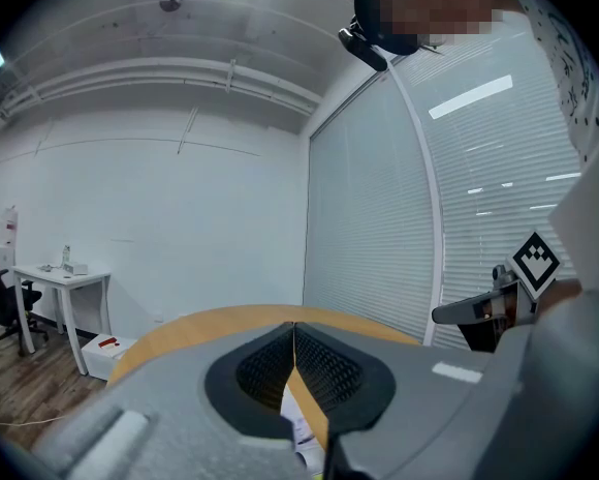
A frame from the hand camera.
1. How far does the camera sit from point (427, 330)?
0.50 m
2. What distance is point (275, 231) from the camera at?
1.72 m
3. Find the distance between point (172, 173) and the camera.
1.27 m
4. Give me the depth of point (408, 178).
0.70 m
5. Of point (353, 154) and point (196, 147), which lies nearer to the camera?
point (353, 154)
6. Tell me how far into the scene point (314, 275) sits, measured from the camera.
1.34 m
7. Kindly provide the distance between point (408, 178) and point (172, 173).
1.98 m
